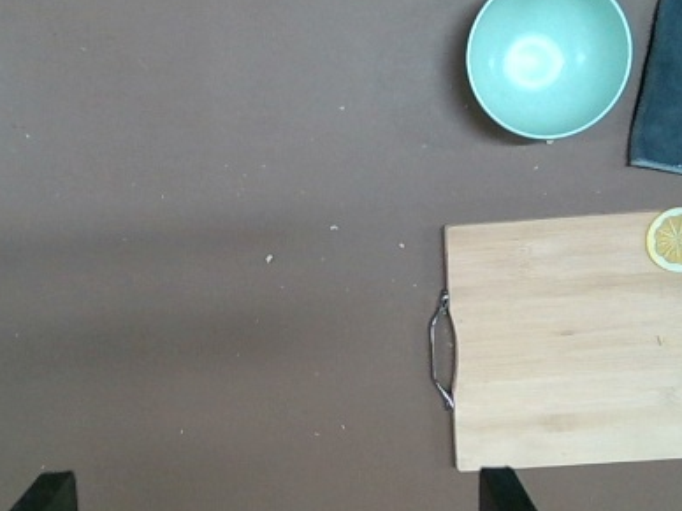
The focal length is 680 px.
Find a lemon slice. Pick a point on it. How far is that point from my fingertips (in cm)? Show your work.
Where the fingertips would meet: at (280, 480), depth ≈ 16.4 cm
Lemon slice: at (679, 237), depth ≈ 60.3 cm
Forward = object depth − fingertip depth = 60.3 − 16.4 = 43.9 cm
Right of the fingertips ≈ 32.6 cm
Down from the fingertips ≈ -5.5 cm
Distance = √(forward² + right² + down²) = √(43.9² + 32.6² + (-5.5)²) = 55.0 cm
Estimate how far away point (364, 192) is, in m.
0.62
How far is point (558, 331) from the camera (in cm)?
62.0
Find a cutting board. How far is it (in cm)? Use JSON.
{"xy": [586, 345], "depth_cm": 62.1}
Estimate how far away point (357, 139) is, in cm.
61.1
